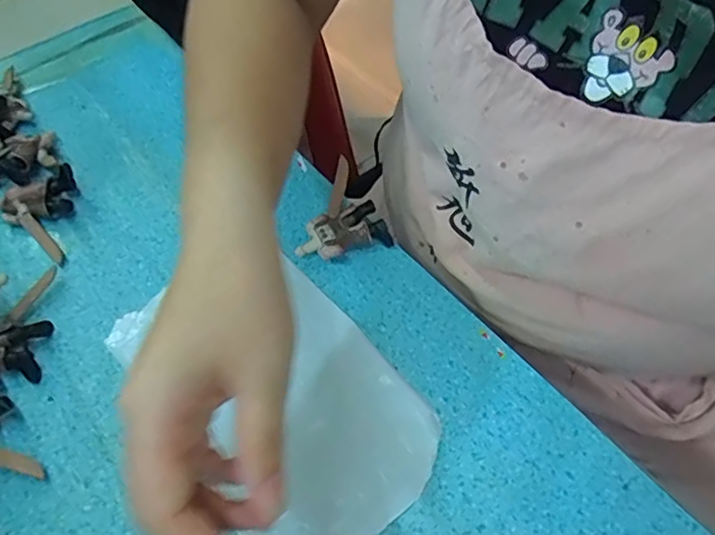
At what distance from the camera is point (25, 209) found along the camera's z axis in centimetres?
38.6

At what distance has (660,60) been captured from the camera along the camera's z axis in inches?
8.60

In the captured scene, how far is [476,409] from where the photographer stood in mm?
314

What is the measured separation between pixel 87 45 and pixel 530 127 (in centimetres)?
44.8

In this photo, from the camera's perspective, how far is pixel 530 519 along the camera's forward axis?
0.917ft

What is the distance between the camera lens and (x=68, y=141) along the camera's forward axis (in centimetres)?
44.5

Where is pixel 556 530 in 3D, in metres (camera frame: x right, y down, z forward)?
(0.097, 0.128, 0.276)

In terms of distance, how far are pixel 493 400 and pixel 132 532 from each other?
20.0 cm

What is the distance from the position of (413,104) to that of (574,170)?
9.5 centimetres

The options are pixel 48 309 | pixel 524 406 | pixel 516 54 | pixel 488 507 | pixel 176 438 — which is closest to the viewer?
pixel 176 438

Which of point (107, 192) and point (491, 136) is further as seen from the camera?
point (107, 192)

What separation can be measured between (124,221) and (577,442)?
32.2 centimetres

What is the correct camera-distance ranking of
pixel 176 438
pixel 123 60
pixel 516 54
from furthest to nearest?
1. pixel 123 60
2. pixel 516 54
3. pixel 176 438

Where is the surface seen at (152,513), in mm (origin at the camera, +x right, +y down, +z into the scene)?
(-70, 84, 195)

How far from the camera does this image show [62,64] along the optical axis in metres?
0.505

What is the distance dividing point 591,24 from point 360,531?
252mm

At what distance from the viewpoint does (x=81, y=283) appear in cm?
37.2

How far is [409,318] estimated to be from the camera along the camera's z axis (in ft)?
1.142

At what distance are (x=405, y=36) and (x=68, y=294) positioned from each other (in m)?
0.264

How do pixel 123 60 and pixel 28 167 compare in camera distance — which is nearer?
pixel 28 167

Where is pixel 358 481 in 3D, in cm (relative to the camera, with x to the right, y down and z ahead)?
(0.1, 11.1, 29.6)

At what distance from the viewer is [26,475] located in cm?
30.2

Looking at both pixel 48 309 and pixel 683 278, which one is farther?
pixel 48 309
